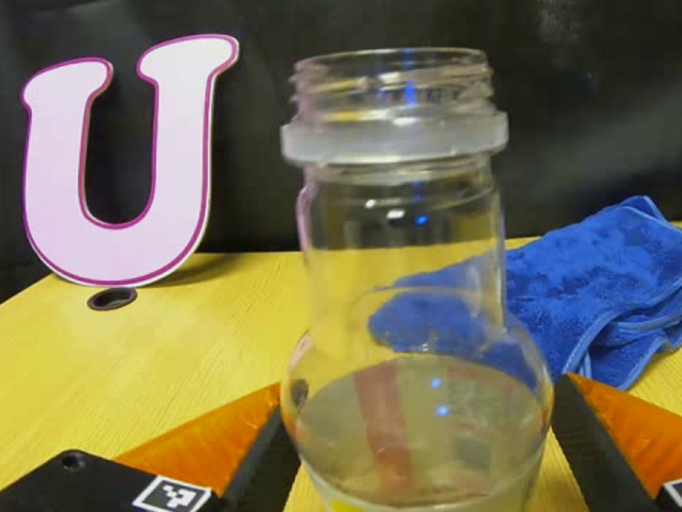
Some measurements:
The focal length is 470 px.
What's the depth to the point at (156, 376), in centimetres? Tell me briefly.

Looking through the camera, the point at (156, 376) is about 31.6 centimetres away.

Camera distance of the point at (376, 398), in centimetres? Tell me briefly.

Seen from the camera, the point at (376, 398) lies at a depth of 9.0 centimetres.

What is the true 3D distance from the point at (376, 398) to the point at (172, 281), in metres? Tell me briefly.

Between the point at (376, 398) and the point at (172, 281), the distance is 0.459 metres.

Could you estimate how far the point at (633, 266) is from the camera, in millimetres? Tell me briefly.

The camera sees the point at (633, 266) at a depth of 320 millimetres.

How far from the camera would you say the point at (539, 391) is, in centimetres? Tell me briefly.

The estimated depth of the point at (539, 391) from the camera is 9.9 centimetres.

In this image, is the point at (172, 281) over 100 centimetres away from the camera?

No.

